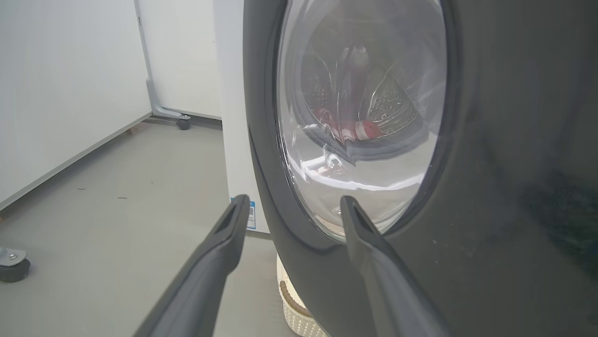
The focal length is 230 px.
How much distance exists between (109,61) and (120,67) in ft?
0.203

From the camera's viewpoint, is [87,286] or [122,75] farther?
[122,75]

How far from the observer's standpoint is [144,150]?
3.122ft

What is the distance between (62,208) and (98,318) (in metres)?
0.413

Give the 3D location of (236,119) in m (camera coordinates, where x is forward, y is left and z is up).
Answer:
(0.447, 0.124, 0.120)

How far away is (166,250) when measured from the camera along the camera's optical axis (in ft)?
1.901

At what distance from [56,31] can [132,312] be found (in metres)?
0.803

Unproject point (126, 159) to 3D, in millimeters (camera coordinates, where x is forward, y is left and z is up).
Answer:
(882, 684, 81)

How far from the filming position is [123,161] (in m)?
0.873

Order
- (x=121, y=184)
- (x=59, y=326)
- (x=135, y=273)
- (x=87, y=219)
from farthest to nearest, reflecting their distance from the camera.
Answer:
(x=121, y=184)
(x=87, y=219)
(x=135, y=273)
(x=59, y=326)

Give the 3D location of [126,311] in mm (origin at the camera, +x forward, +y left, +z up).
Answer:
(445, 352, -268)

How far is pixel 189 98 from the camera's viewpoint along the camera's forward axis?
3.532 feet

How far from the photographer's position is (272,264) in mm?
585

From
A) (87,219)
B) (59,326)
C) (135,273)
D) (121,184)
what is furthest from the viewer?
(121,184)

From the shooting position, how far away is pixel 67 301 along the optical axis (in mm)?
440

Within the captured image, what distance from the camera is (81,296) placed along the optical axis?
1.490 feet

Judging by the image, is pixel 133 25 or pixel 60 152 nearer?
pixel 60 152

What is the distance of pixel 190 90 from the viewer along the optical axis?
41.36 inches

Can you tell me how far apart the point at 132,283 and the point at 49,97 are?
613mm

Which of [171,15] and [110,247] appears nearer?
[110,247]

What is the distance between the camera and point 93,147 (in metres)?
0.816

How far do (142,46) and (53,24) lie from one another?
40.0 cm

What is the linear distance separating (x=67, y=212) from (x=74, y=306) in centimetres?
33.6
